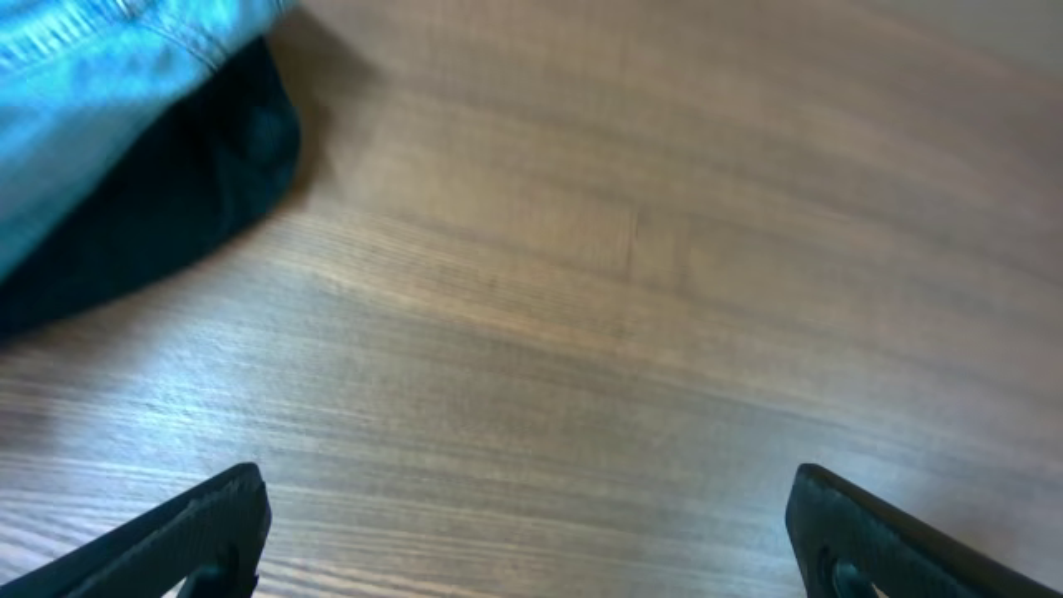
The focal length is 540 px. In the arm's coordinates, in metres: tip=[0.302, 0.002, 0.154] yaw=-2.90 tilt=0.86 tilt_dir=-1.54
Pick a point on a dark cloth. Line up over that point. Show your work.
Dark cloth: at (201, 176)
Where the gripper would land: (443, 503)
Offset right in the picture ≈ -0.122 m
Offset up in the picture ≈ 0.137 m
Picture right, in the arm's axes = (cos(yaw), sin(yaw)) = (cos(-2.90), sin(-2.90)) = (-0.971, -0.239)
Picture up, in the arm's axes = (-sin(yaw), cos(yaw)) = (0.239, -0.971)
Move = offset right × picture right + offset up × picture up = -0.122 × (-0.971, -0.239) + 0.137 × (0.239, -0.971) = (0.151, -0.104) m
New position = tip + move = (0.302, 0.002) + (0.151, -0.104) = (0.453, -0.102) m
Length of the move = √(0.151² + (-0.104)²) = 0.183 m
Lined up before the move (within 0.02 m)? 0.183 ≥ 0.02, so no
